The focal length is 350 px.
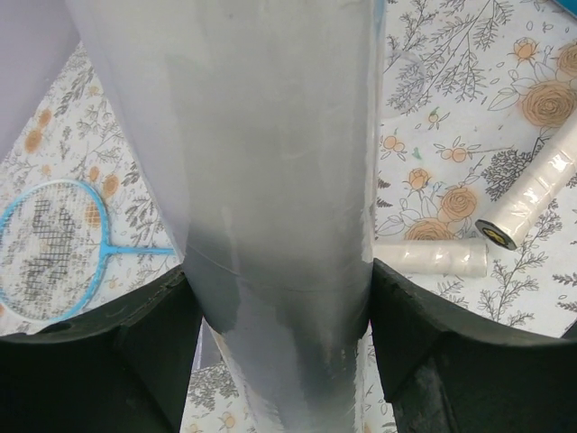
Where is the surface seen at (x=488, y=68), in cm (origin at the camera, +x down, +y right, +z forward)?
(-13.3, 17.4, 30.6)

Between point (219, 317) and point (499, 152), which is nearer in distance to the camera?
point (219, 317)

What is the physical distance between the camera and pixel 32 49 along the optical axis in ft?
1.703

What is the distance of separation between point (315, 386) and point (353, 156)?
8.8 cm

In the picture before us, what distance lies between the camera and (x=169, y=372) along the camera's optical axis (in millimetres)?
101

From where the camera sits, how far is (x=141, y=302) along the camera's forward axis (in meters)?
0.092

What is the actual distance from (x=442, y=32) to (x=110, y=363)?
0.375 meters

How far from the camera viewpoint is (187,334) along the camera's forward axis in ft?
0.385

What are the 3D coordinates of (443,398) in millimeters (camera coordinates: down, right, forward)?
(37, 32, 73)

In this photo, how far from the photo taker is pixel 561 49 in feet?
0.940

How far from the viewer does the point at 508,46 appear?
30.2 centimetres

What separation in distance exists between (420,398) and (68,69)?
2.153 feet

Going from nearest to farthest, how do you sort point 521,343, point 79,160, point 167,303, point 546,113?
point 521,343, point 167,303, point 546,113, point 79,160

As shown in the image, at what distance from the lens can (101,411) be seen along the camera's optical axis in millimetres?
67

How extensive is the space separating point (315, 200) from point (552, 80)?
0.316 meters

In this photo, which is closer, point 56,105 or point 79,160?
point 79,160

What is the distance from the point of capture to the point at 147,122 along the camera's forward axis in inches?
2.62

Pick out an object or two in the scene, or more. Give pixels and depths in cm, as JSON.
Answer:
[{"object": "tube", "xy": [270, 180], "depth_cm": 7.0}]
